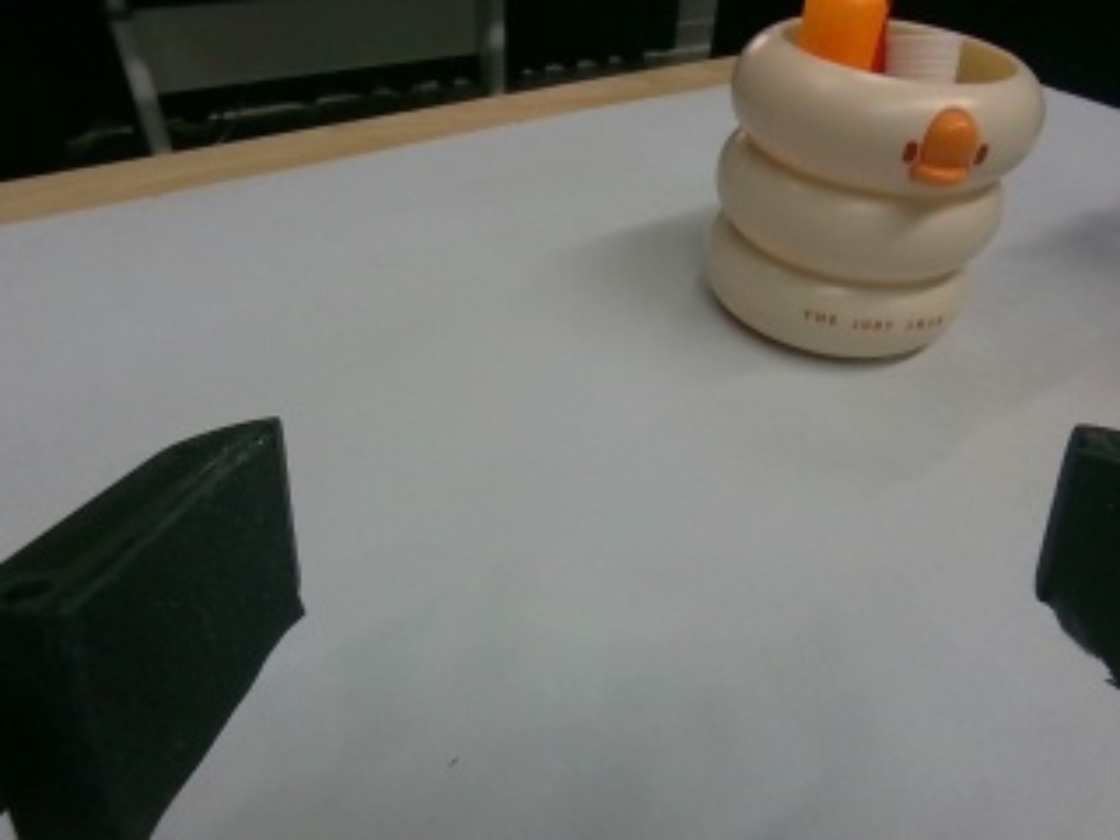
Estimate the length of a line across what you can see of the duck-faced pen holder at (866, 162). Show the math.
Actual size ≈ 9.6 cm
Opposite edges: (717, 174), (998, 210)
Apparent size = √((998 − 717)² + (210 − 174)²) = 283 px
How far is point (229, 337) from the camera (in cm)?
27.2
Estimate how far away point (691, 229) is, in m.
0.36
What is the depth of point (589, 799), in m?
0.16
